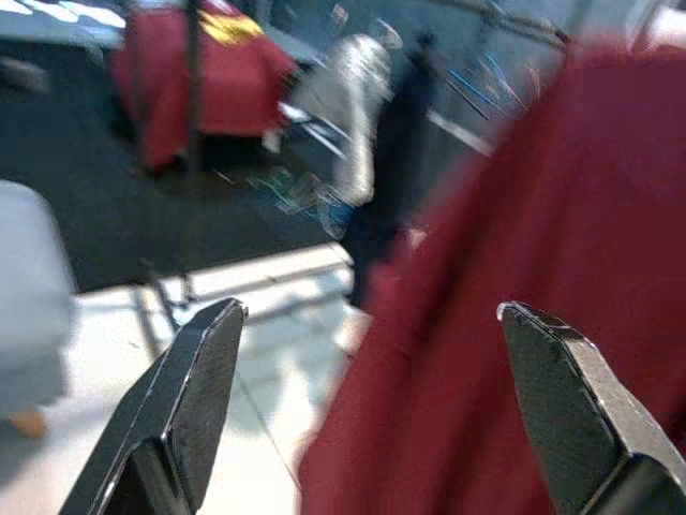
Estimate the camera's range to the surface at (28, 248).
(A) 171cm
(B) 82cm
B
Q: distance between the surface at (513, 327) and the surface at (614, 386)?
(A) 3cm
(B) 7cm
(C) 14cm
A
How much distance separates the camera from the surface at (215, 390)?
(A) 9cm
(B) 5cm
A
